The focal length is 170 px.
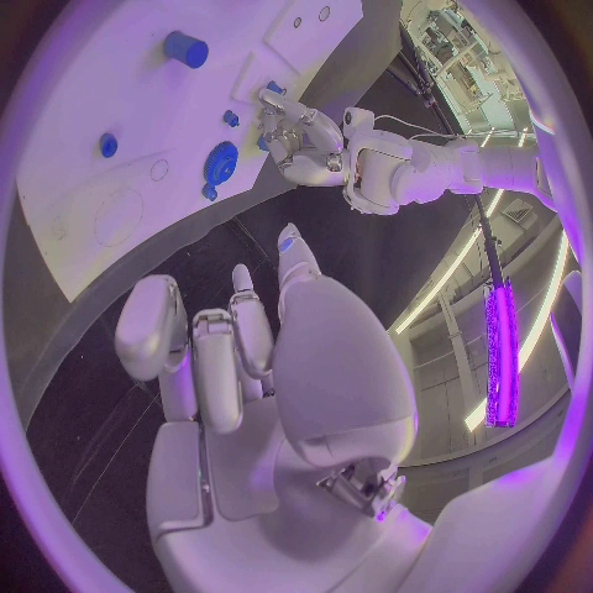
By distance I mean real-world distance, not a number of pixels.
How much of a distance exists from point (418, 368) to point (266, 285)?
270.2cm

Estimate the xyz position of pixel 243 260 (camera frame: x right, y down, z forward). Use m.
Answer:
(-0.257, -0.164, 0.892)

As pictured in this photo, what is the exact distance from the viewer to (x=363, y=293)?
1105 mm

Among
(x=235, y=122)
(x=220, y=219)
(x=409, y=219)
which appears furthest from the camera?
(x=409, y=219)

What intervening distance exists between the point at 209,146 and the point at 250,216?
31.03 inches

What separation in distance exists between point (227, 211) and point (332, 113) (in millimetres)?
414

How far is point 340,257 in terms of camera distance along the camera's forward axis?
1.05m

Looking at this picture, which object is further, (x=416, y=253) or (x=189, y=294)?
(x=416, y=253)

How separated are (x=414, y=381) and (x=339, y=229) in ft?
7.98

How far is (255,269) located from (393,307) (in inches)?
39.61

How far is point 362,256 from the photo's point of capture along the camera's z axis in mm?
1023

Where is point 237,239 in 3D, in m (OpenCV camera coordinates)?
(-0.295, -0.260, 0.884)

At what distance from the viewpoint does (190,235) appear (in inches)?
11.40

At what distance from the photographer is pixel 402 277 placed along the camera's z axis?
1029 mm

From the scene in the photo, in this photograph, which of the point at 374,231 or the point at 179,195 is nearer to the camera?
the point at 179,195

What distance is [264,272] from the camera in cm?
95.3

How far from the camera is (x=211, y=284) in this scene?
775 millimetres

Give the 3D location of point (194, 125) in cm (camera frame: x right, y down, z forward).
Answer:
(-10.7, -15.3, 12.9)

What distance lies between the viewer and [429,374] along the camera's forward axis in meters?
2.03

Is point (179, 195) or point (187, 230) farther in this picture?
point (187, 230)

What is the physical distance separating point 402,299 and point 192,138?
1347mm

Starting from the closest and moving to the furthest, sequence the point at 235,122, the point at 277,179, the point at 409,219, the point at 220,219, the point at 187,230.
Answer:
1. the point at 235,122
2. the point at 187,230
3. the point at 220,219
4. the point at 277,179
5. the point at 409,219

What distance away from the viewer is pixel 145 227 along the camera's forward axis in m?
0.16
